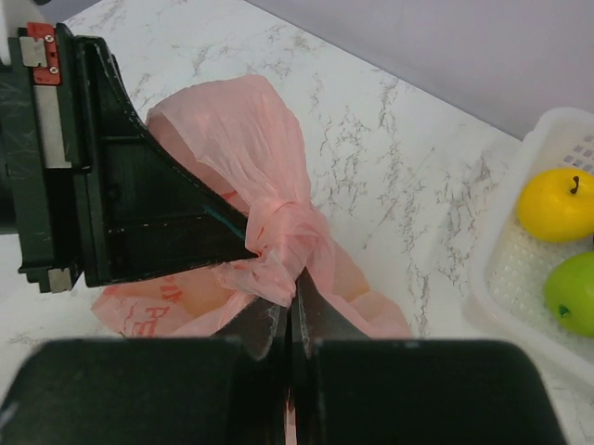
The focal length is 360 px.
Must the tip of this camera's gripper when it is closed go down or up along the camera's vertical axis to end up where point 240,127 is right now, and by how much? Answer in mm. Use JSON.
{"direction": "up", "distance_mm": 65}

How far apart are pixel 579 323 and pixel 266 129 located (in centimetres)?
33.7

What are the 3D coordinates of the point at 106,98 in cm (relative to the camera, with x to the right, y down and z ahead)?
(-7.6, -5.0, 14.4)

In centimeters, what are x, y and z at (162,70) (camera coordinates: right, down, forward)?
(-19.3, -22.2, 52.4)

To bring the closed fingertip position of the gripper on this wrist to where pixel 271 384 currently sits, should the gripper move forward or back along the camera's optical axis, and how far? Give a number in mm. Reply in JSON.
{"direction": "back", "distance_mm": 102}

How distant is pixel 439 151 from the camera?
47.3 cm

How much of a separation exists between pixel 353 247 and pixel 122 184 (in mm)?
287

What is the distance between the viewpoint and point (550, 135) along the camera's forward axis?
369 mm

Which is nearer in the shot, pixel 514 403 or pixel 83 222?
pixel 514 403

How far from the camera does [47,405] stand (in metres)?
0.031

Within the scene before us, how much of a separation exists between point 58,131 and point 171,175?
0.153ft

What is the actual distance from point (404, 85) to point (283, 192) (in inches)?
17.79

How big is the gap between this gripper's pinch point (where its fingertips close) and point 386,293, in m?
0.255

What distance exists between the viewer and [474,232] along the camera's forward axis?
41.9cm

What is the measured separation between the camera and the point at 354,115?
1.633 feet

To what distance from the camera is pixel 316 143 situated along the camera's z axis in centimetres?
47.1

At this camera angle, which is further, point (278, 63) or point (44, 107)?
point (278, 63)

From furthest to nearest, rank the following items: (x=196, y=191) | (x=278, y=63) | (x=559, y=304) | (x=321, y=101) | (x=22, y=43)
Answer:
1. (x=278, y=63)
2. (x=321, y=101)
3. (x=559, y=304)
4. (x=196, y=191)
5. (x=22, y=43)

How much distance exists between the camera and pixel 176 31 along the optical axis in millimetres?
569

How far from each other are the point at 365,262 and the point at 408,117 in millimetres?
231

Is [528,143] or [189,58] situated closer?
[528,143]

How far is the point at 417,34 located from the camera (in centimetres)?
49.5

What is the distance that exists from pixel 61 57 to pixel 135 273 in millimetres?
89

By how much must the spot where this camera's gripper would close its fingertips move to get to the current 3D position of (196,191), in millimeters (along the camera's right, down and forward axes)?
(-44, -36, 20)

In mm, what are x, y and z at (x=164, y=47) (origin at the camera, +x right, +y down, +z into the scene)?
(-199, -268, 549)

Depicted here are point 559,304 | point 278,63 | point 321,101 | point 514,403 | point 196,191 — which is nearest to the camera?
point 514,403

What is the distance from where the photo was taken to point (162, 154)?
15.7 cm
